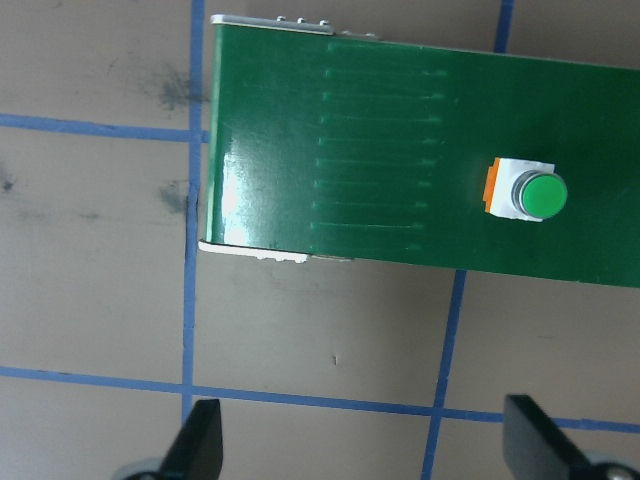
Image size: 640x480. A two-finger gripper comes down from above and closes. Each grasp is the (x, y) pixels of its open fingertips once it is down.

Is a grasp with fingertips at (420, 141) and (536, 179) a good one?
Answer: No

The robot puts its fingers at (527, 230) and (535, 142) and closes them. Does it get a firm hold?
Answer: Yes

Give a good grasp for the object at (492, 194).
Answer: [[494, 238], [545, 137]]

